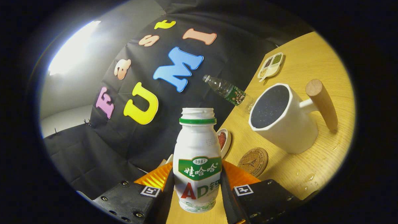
the small white juice bottle at (198, 153) ↔ the white cup at (283, 117) distance - 9.5 cm.
more distant: pixel (217, 162) or the round cork coaster at (253, 161) - The round cork coaster at (253, 161).
excess range of the divided snack tray at (271, 66) relative to the white cup at (283, 117) - 28.5 cm.
